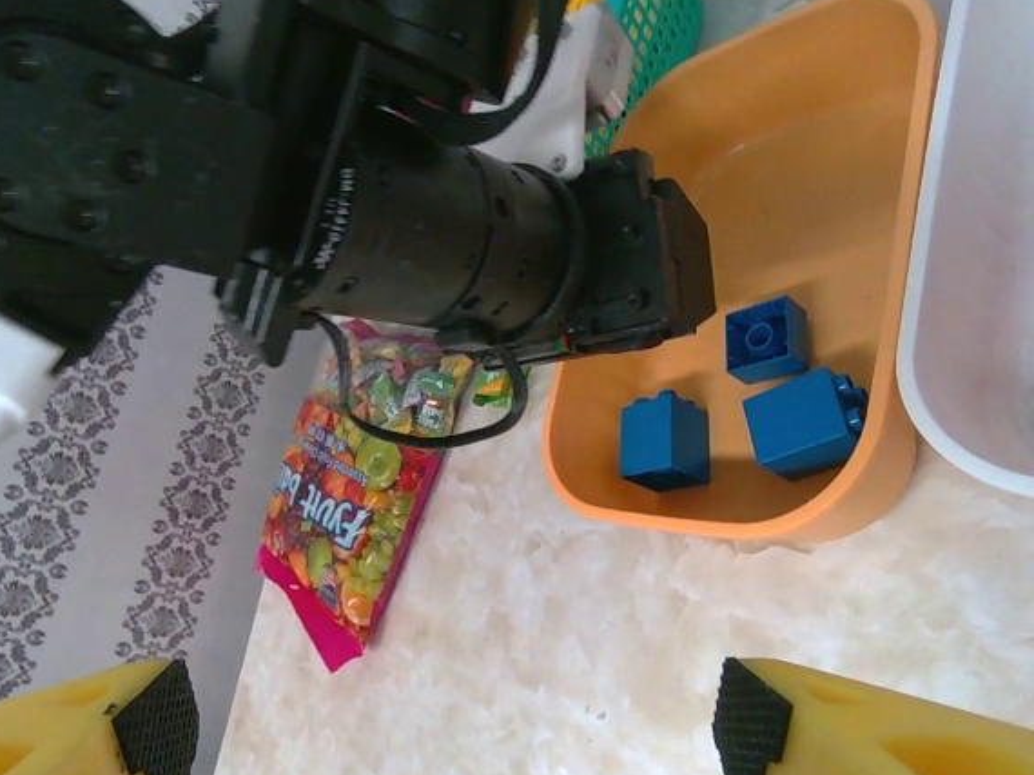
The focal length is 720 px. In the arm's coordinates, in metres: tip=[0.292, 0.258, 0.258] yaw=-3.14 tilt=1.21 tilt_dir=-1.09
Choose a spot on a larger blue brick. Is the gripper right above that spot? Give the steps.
Larger blue brick: at (806, 421)
Spot straight below the gripper: right of the picture
Offset right in the picture ≈ -0.025 m
Offset up in the picture ≈ 0.132 m
Picture right, in the arm's axes = (cos(yaw), sin(yaw)) = (cos(-3.14), sin(-3.14)) = (-1.000, -0.002)
Picture up, in the arm's axes = (-sin(yaw), cos(yaw)) = (0.002, -1.000)
Move = offset right × picture right + offset up × picture up = -0.025 × (-1.000, -0.002) + 0.132 × (0.002, -1.000) = (0.025, -0.132) m
New position = tip + move = (0.292, 0.258) + (0.025, -0.132) = (0.317, 0.126) m
Length of the move = √(0.025² + (-0.132)²) = 0.134 m
Lined up (within 0.02 m)? 0.134 ≥ 0.02, so no
